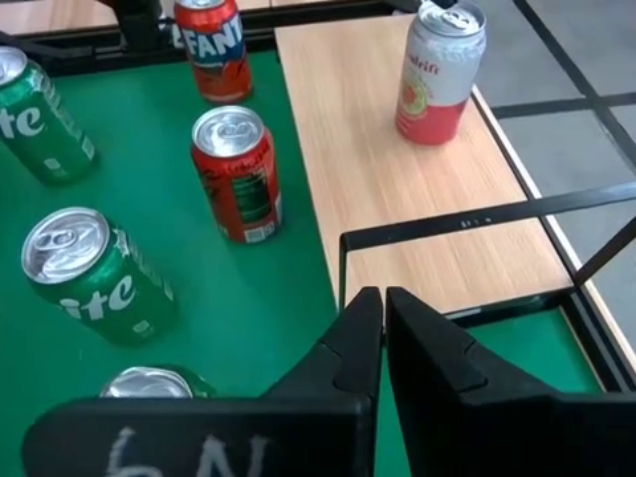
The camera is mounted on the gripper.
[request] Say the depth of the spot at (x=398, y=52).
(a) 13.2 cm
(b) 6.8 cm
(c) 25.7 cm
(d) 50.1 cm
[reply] d
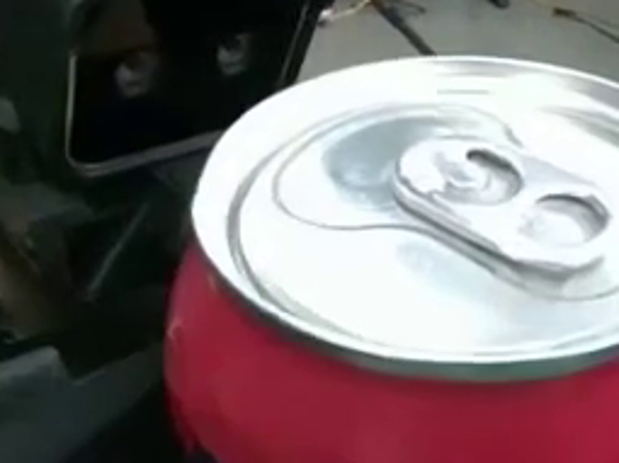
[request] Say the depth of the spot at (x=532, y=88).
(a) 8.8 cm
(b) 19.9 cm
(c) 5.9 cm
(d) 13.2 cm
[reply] a
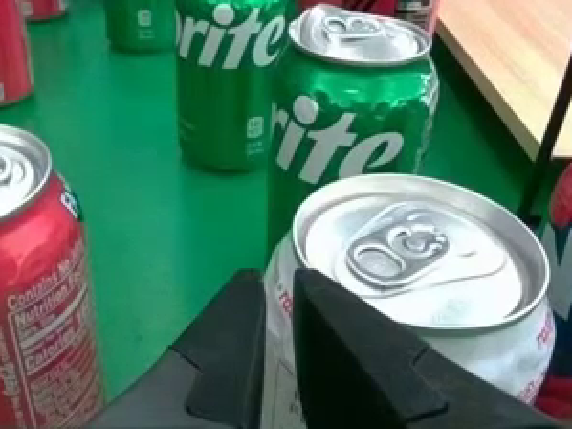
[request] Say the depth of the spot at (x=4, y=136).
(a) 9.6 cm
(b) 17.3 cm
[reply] b
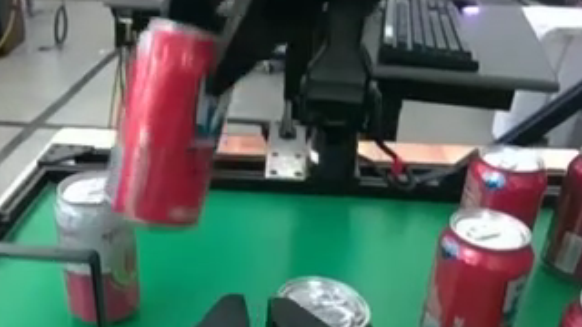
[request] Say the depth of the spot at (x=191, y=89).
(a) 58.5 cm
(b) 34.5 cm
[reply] b
